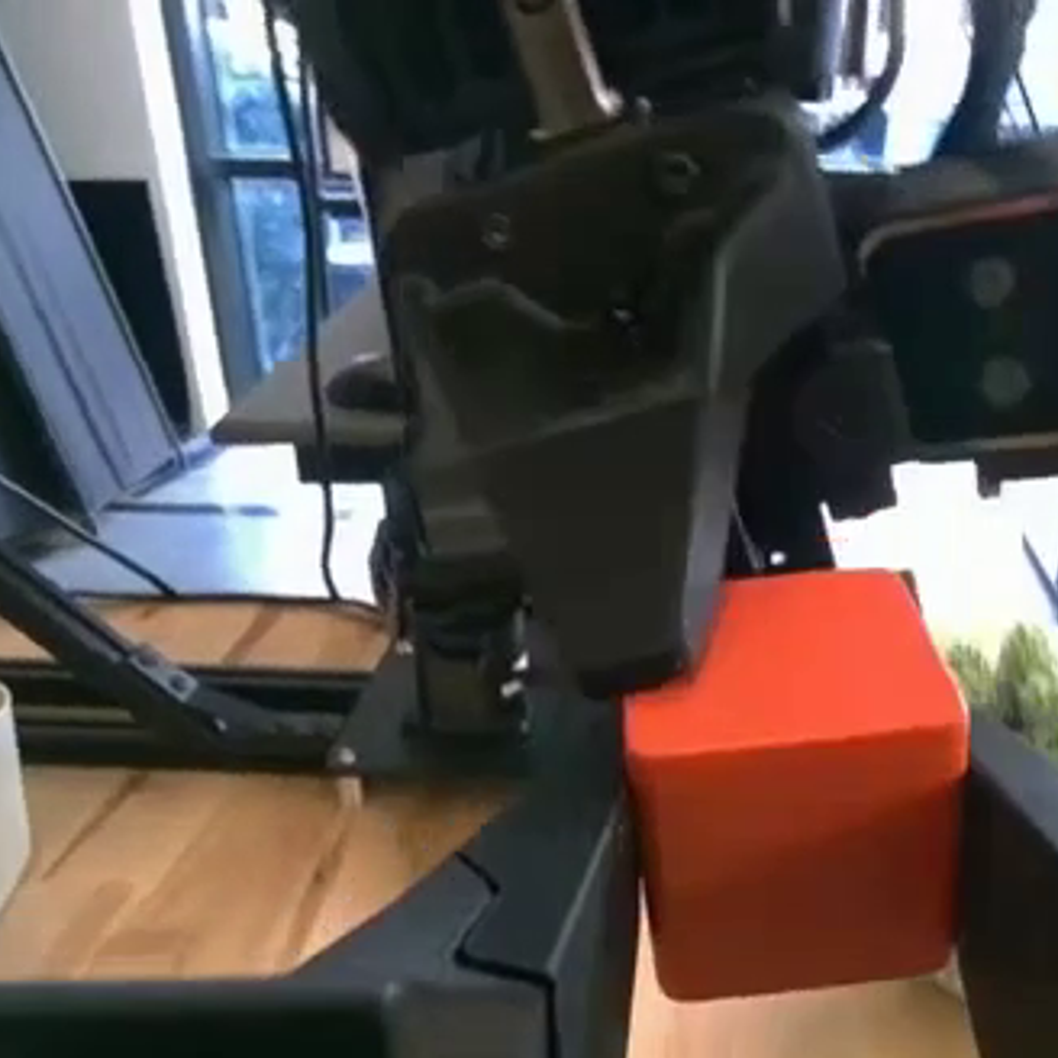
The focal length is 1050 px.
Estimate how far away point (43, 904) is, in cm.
44.8
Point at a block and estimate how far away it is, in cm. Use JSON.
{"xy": [795, 811], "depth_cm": 9.1}
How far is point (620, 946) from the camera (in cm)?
8.9
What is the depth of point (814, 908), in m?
0.095
